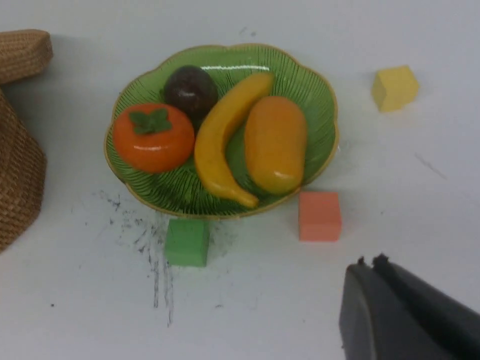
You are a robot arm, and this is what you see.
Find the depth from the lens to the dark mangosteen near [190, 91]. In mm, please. 498 millimeters
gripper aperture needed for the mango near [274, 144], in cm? 6.1 centimeters
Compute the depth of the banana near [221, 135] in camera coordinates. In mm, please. 479 millimeters
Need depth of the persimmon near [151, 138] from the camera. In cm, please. 45.8 centimeters
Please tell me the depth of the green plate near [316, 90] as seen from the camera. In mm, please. 500 millimeters
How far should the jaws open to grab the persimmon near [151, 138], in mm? 85 millimeters
